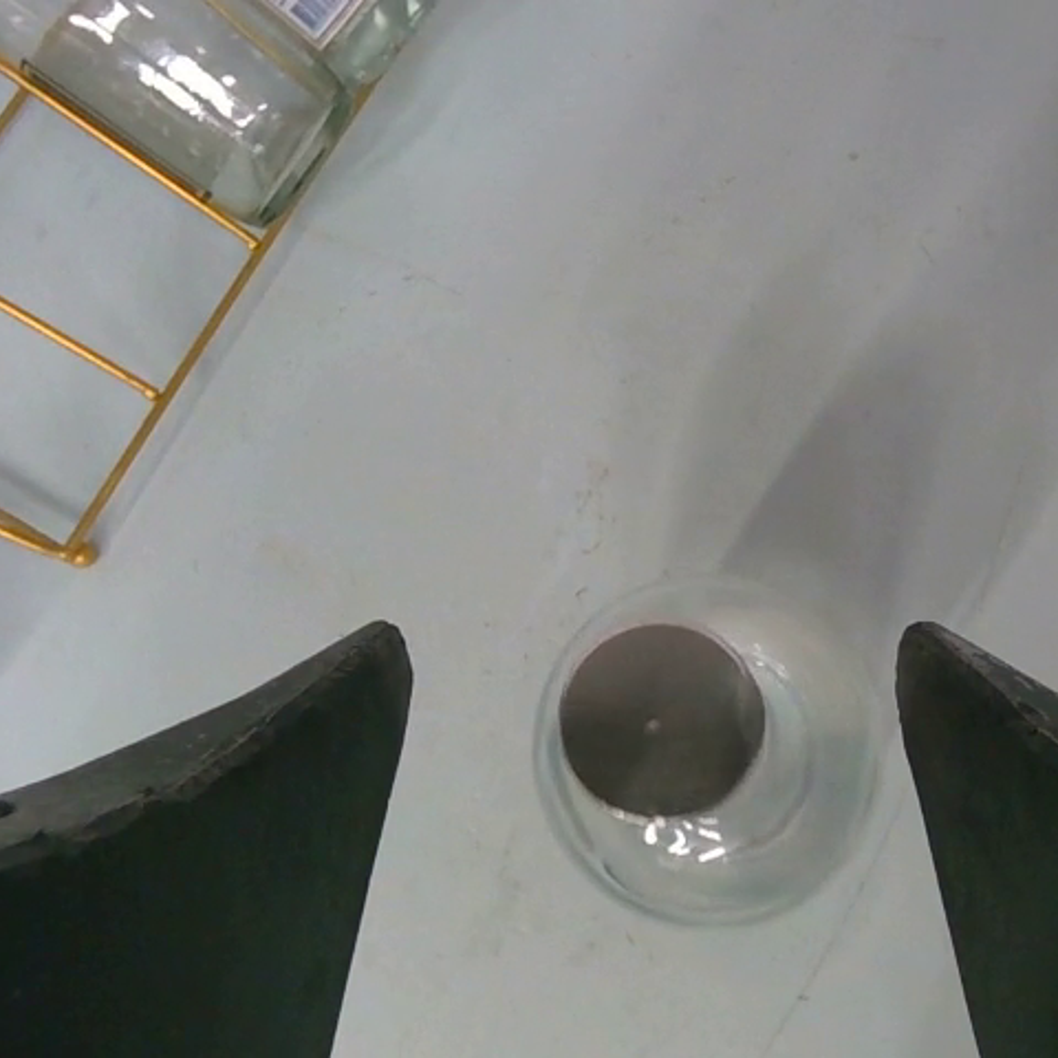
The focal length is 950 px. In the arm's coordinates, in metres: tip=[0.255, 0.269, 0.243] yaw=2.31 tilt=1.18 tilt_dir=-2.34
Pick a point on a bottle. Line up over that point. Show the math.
Bottle: pixel (192, 76)
Where the gripper would land: (647, 645)
Gap right in the image ≈ -0.225 m
Gap up in the image ≈ 0.279 m
Image right, in the arm's axes = (cos(yaw), sin(yaw)) = (cos(2.31), sin(2.31)) = (-0.674, 0.739)
Image up, in the arm's axes = (-sin(yaw), cos(yaw)) = (-0.739, -0.674)
Move = gap right × image right + gap up × image up = -0.225 × (-0.674, 0.739) + 0.279 × (-0.739, -0.674) = (-0.055, -0.354) m
New position = tip + move = (0.255, 0.269) + (-0.055, -0.354) = (0.200, -0.085) m
Distance to move = √((-0.055)² + (-0.354)²) = 0.358 m
Already lined up (within 0.02 m)? 0.358 ≥ 0.02, so no
